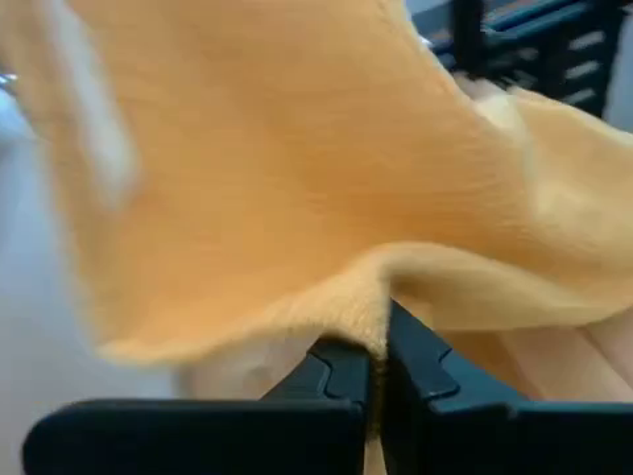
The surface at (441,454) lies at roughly 2.2 inches from the camera.
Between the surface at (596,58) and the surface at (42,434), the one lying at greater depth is the surface at (596,58).
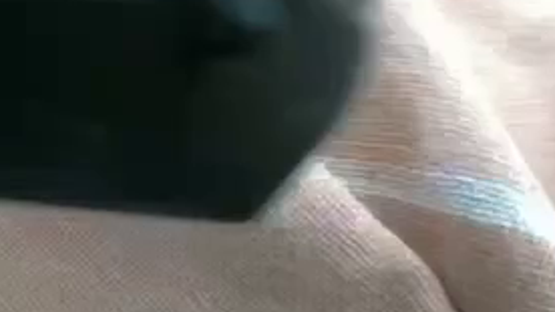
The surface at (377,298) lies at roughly 4.4 inches from the camera.
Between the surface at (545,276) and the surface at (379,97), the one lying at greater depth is the surface at (379,97).
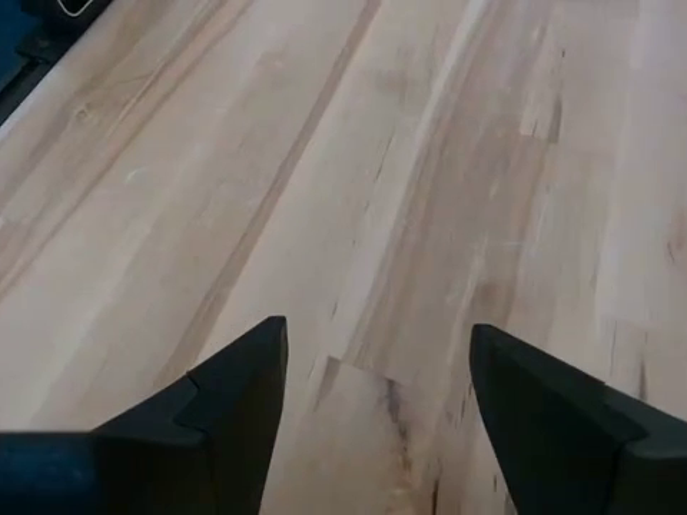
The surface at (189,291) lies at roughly 7.0 inches from the camera.
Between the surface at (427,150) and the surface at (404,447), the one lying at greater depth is the surface at (427,150).
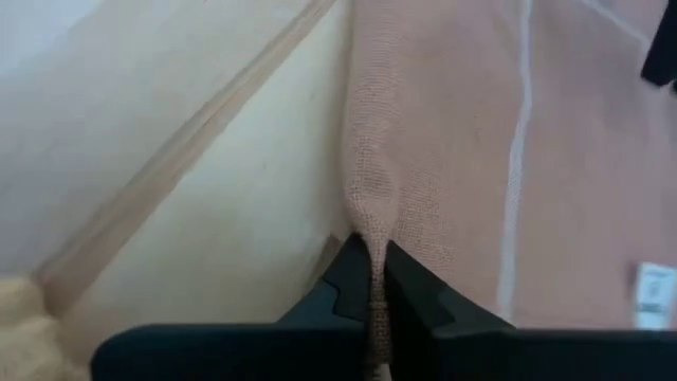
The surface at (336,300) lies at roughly 2.6 inches from the camera.
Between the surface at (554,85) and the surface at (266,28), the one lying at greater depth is the surface at (554,85).
